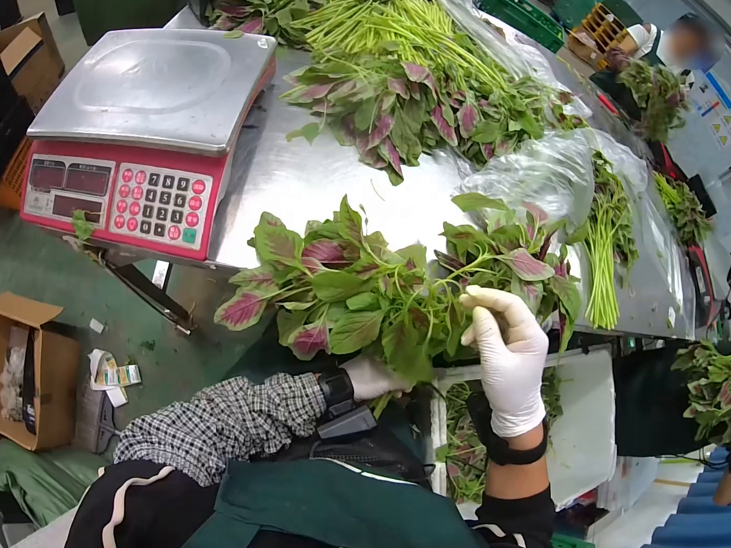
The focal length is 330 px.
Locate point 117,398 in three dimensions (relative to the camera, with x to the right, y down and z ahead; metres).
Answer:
(-0.911, 0.465, 0.872)

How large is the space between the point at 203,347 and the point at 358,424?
921 mm

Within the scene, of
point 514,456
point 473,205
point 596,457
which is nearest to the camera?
point 514,456

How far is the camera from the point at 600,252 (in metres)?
0.53

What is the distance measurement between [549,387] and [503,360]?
2.985 ft

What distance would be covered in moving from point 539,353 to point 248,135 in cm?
44.2

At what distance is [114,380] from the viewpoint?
0.89 metres

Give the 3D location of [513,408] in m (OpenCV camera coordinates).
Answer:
(0.125, 0.114, 0.237)

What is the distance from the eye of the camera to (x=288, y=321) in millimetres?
350

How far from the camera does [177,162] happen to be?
277 mm

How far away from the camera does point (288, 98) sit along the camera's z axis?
442mm

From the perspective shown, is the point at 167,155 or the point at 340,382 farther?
the point at 340,382

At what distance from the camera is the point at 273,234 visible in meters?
0.32

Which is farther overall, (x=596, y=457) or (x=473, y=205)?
(x=596, y=457)

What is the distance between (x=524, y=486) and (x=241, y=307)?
357mm

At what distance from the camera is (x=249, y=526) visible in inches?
6.10

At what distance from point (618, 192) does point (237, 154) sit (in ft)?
2.39

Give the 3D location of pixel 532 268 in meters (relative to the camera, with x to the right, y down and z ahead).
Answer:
(0.170, -0.005, 0.300)

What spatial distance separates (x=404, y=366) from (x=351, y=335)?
0.07 metres

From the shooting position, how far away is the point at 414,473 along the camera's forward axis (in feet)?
1.10

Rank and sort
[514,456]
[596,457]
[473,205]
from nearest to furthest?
[514,456], [473,205], [596,457]

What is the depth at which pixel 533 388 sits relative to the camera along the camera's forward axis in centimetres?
23.8
